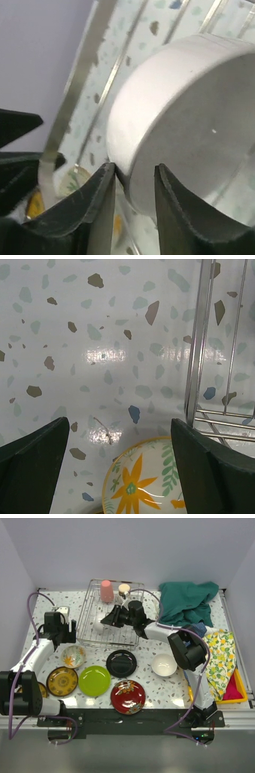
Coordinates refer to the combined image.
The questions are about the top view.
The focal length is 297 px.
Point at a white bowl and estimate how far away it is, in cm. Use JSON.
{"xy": [199, 114], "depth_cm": 18.5}
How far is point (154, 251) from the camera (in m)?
0.299
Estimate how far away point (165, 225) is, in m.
0.104
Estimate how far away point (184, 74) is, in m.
0.124
